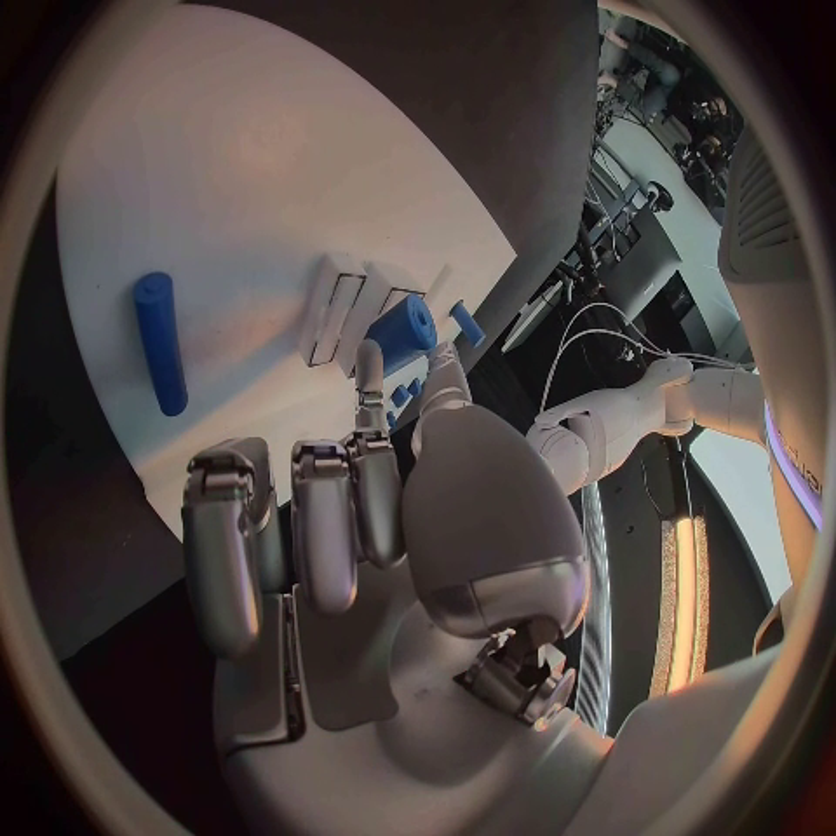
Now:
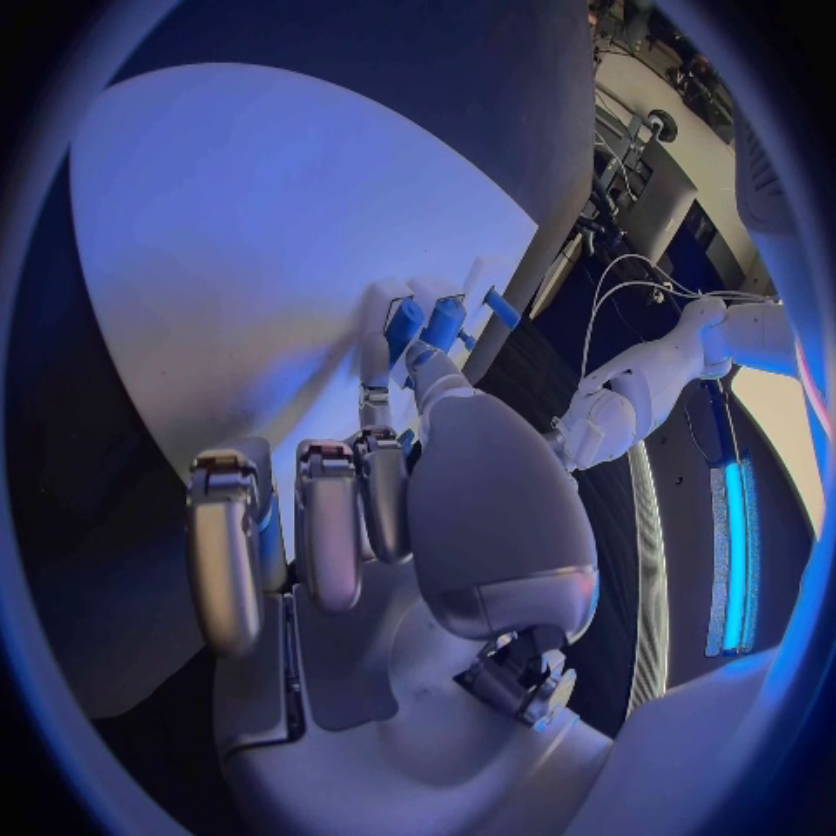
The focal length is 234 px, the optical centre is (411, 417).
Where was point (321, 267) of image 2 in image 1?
[272, 223]
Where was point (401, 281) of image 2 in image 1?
[355, 259]
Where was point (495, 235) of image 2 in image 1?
[468, 248]
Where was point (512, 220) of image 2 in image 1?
[490, 240]
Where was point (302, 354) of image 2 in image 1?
[242, 311]
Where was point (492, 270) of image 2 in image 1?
[461, 283]
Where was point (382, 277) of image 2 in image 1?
[335, 250]
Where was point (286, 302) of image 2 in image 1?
[231, 250]
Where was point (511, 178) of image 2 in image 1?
[492, 194]
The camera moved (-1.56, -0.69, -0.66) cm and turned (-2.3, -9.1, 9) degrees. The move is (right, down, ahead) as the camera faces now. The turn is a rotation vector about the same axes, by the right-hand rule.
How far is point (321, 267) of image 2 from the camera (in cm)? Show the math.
In image 1: (272, 223)
Lens distortion: too large to triangulate
Depth by eye ≈ 8.2 cm
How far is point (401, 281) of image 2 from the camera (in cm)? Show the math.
In image 1: (355, 259)
Lens distortion: too large to triangulate
Depth by eye ≈ 12.7 cm
